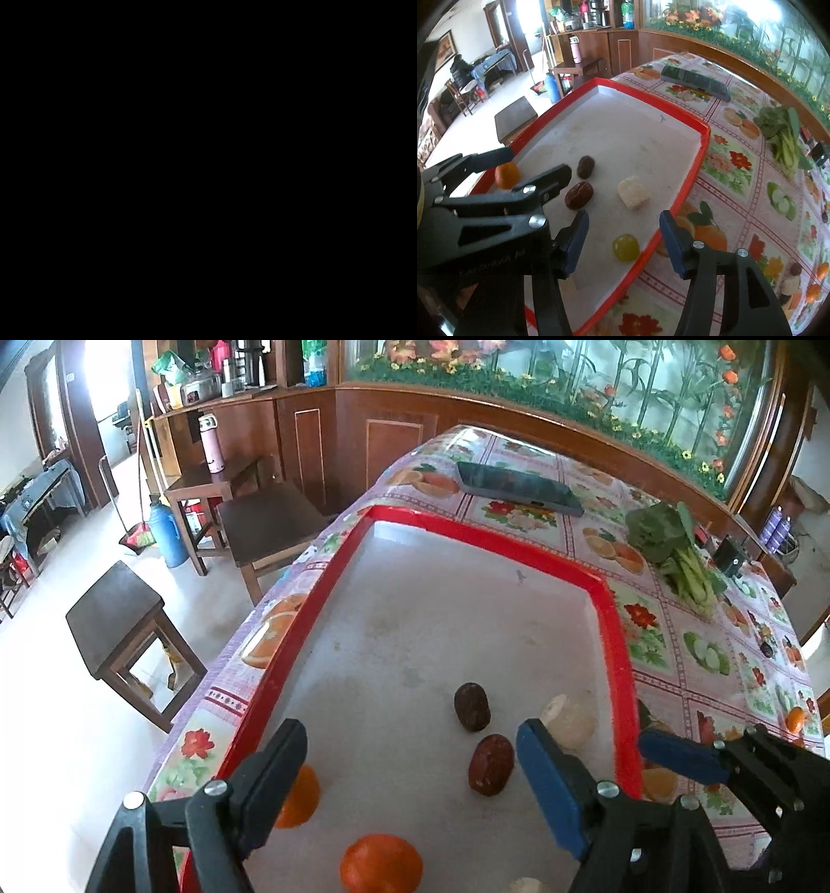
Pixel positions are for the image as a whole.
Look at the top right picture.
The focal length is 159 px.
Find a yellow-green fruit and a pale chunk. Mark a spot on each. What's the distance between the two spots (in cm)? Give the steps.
Yellow-green fruit: at (626, 248), depth ≈ 12.3 cm
Pale chunk: at (633, 192), depth ≈ 14.4 cm
Offset across the image ≈ 4.5 cm
Depth offset = 14.4 − 12.3 = 2.1 cm
Straight-line distance = √(offset across the image² + depth offset²) = √(4.5² + 2.1²) = 5.0 cm
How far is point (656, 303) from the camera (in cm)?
11.0
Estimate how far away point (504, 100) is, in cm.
179.3
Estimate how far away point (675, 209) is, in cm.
13.0
